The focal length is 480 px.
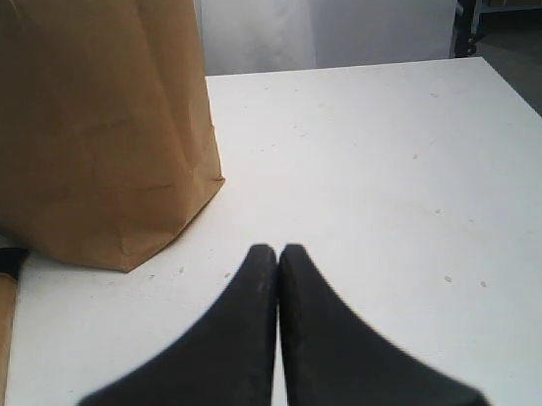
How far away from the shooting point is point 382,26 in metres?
0.837

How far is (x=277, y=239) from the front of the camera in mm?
399

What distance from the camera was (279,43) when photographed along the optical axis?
753 millimetres

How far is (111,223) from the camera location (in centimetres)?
36.9

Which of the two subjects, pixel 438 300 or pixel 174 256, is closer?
pixel 438 300

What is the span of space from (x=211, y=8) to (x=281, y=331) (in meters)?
0.707

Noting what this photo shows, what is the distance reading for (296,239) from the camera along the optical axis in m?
0.398

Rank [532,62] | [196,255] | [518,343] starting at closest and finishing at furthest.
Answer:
[518,343]
[196,255]
[532,62]

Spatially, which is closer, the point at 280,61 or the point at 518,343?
the point at 518,343

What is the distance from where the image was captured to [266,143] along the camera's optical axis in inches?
20.68

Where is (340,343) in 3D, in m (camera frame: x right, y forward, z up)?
(0.010, 0.074, -0.021)

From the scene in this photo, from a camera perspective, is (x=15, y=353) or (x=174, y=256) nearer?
(x=15, y=353)

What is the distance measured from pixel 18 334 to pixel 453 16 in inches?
32.45

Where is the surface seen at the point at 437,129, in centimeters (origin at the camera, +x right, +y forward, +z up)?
(18.0, 52.2, 8.0)

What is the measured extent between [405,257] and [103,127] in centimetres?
23.8

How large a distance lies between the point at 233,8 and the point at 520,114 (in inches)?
16.84

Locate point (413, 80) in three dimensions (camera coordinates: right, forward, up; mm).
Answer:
(186, 625, 160)

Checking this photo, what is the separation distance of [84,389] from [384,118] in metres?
0.404

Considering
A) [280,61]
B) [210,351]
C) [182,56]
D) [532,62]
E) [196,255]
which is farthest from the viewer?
[532,62]

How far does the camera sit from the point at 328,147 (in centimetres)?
50.9

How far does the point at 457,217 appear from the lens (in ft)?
1.329

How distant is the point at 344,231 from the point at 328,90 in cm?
27.6

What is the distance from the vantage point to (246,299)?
90 millimetres
